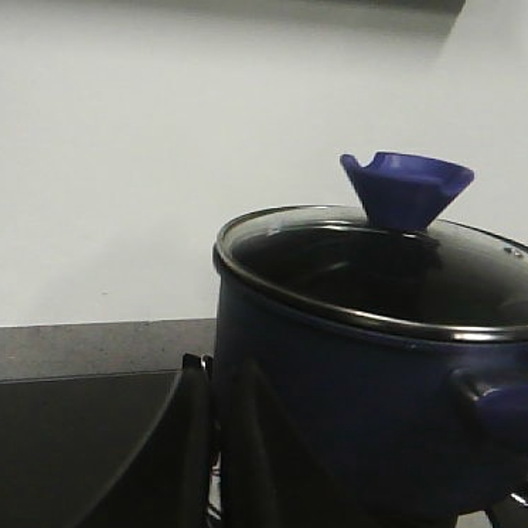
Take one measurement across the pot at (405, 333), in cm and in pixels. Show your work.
Physical size ≈ 16.3 cm
Edge pixels: (407, 156), (461, 513)
Apparent size = √((461 - 407)² + (513 - 156)²) = 361 px
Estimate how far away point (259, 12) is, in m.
0.550
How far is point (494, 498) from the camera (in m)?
0.294
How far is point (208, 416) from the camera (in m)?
0.090
